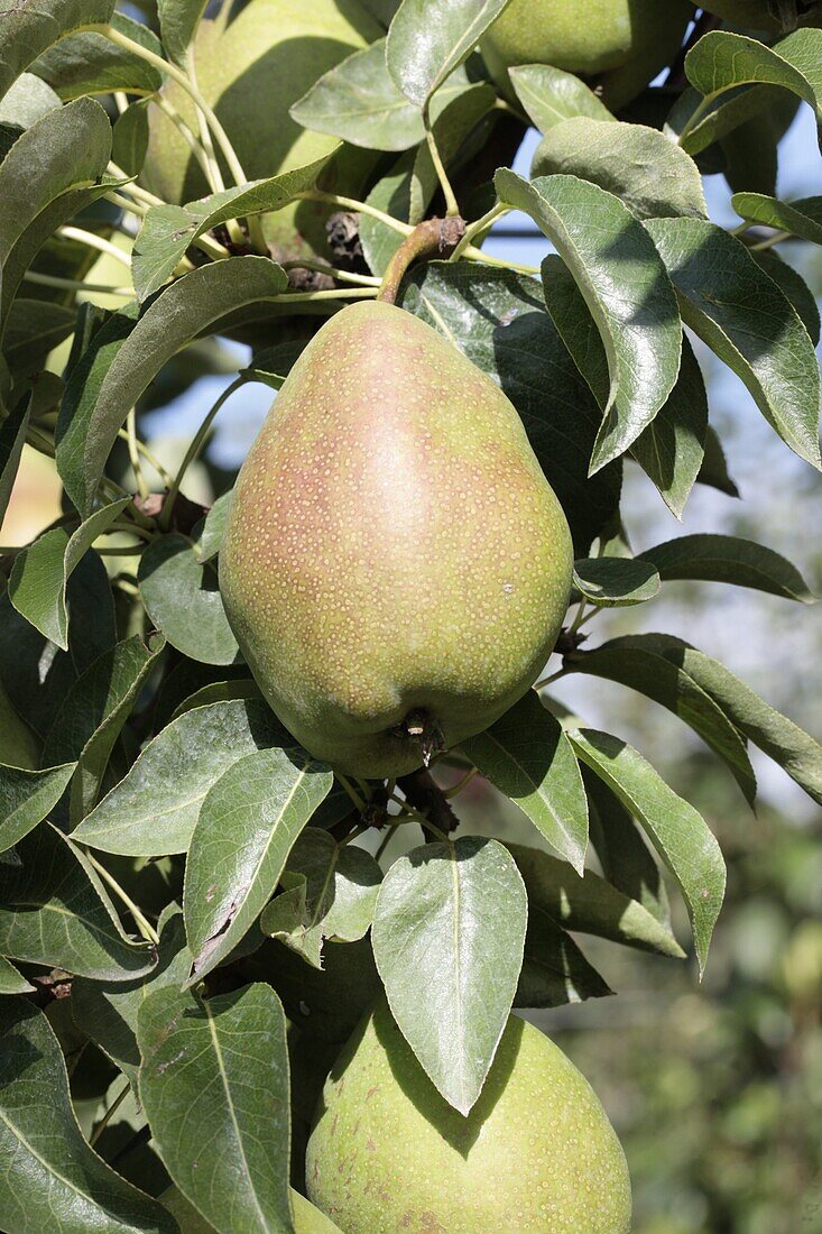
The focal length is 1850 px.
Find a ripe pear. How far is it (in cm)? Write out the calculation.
Pixel: (390, 550)
Endpoints: (387, 305), (394, 775)
Size in pixels = sqrt((394 - 387)^2 + (775 - 305)^2) = 470 px
Real size: about 9.3 cm
Depth = focal length * real size / size in pixels = 1850 * 9.3 / 470 = 36.6 cm
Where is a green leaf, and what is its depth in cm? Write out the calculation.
Pixel: (611, 296)
Endpoints: (564, 175), (653, 417)
Size in pixels = sqrt((653 - 564)^2 + (417 - 175)^2) = 258 px
Real size: about 5.1 cm
Depth = focal length * real size / size in pixels = 1850 * 5.1 / 258 = 36.6 cm
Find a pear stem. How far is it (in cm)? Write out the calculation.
Pixel: (419, 248)
Endpoints: (377, 296), (458, 218)
Size in pixels = sqrt((458 - 377)^2 + (296 - 218)^2) = 112 px
Real size: about 2.6 cm
Depth = focal length * real size / size in pixels = 1850 * 2.6 / 112 = 42.9 cm
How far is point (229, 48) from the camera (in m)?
0.488
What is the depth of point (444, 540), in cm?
35.8
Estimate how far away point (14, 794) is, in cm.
37.7
